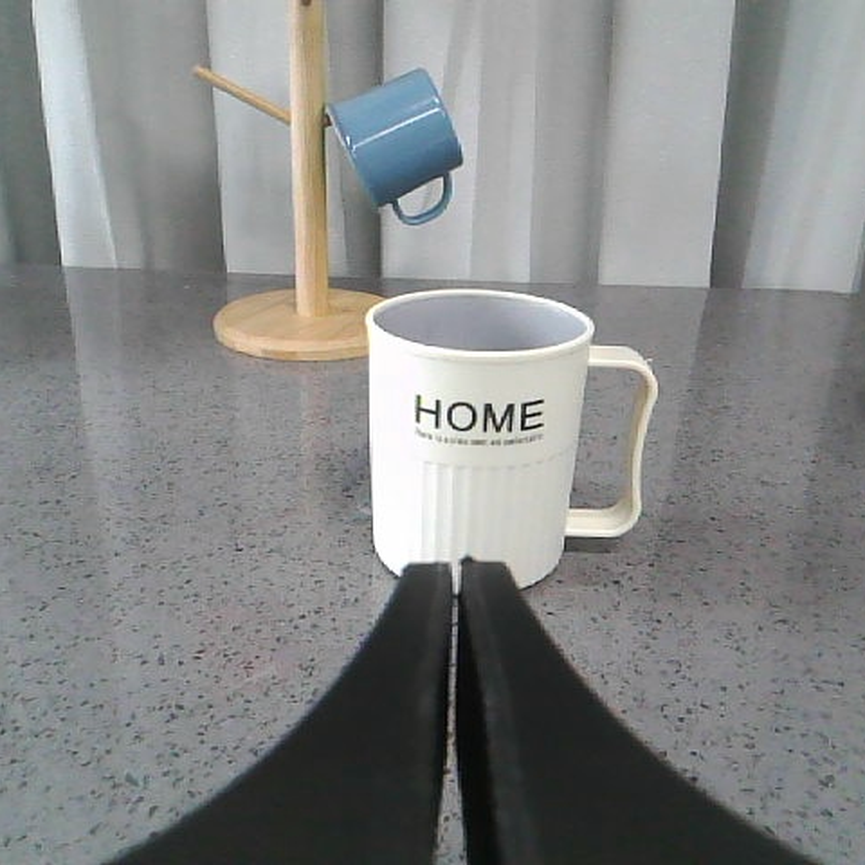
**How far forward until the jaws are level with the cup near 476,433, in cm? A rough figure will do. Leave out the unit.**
18

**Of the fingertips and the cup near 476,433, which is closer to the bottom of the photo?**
The fingertips.

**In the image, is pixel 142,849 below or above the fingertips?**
Below.

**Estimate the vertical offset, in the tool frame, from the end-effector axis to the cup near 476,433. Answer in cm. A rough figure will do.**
down by 4

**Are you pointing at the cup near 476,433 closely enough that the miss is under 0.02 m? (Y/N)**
N.

